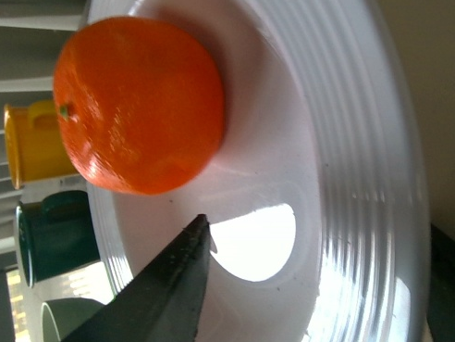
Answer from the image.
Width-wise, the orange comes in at 2.5 inches.
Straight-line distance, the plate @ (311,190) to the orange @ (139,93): 2.6 inches.
